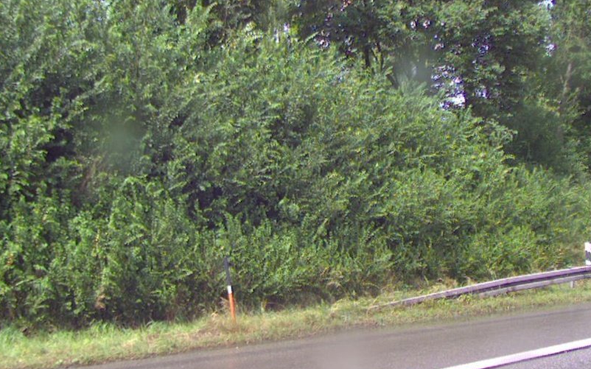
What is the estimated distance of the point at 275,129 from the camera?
685 inches

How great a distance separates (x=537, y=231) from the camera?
2311 cm

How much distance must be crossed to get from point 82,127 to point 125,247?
2453 mm

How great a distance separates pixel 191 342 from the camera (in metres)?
9.48

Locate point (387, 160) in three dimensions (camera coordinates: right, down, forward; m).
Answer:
(2.30, -0.57, 19.28)

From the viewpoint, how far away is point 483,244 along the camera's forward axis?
70.2 ft

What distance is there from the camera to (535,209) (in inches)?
954

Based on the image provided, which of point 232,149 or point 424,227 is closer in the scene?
point 232,149

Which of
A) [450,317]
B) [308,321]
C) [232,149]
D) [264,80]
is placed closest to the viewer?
[308,321]

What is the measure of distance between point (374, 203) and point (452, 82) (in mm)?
8752

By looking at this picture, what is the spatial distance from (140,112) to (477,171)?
13.0 metres

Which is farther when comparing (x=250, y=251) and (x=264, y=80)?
(x=264, y=80)

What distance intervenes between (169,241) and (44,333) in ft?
9.87

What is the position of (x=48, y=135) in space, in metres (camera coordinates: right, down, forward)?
(-4.59, -0.89, 13.20)

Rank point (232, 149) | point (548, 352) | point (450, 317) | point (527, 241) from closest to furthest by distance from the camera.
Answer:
point (548, 352) < point (450, 317) < point (232, 149) < point (527, 241)

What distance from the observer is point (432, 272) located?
19.3m

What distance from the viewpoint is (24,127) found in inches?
454

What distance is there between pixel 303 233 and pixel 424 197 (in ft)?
14.2

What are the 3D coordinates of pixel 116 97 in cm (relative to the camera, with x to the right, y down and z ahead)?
(-340, -159, 1364)

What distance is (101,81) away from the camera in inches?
556

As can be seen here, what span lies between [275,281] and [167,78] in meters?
4.75

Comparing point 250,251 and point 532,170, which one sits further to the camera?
point 532,170

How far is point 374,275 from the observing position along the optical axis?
17.6 meters
